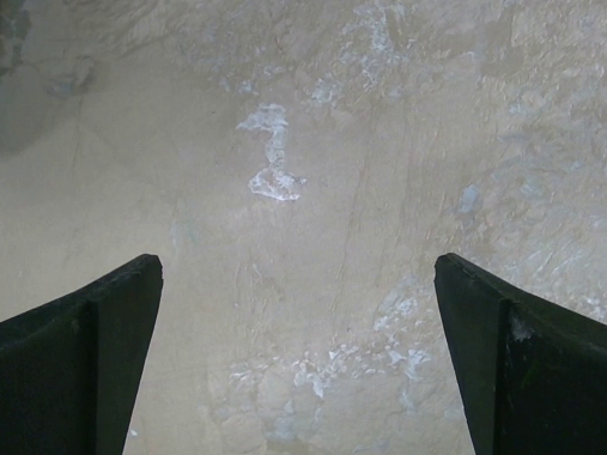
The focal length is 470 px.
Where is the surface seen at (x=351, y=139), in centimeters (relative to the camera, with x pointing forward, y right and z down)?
(26.7, 2.7, -5.0)

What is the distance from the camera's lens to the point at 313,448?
311mm

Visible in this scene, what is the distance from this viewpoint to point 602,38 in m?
0.22

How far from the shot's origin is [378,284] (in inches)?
10.90

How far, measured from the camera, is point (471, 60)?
24.0cm

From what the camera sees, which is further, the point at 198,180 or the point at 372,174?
the point at 198,180

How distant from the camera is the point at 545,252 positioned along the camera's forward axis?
9.64 inches

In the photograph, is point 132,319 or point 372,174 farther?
point 372,174

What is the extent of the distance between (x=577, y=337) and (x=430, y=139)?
0.19m

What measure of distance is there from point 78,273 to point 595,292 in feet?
1.10

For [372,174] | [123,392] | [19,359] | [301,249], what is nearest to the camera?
[19,359]

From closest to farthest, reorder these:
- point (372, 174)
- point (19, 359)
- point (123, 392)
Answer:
1. point (19, 359)
2. point (123, 392)
3. point (372, 174)

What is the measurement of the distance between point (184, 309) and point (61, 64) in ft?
0.63

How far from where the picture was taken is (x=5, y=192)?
0.36 metres

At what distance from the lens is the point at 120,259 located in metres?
0.34

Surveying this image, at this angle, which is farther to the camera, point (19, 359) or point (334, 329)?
point (334, 329)

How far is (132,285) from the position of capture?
0.12 m

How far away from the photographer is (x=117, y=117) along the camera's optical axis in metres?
0.32

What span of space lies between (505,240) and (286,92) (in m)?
0.15

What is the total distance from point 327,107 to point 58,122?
0.20 m

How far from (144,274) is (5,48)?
30.4 cm

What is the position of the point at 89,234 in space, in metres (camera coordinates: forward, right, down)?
(0.340, -0.156, 0.005)

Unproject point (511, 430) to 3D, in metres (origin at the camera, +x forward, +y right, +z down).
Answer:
(0.097, 0.043, 0.042)
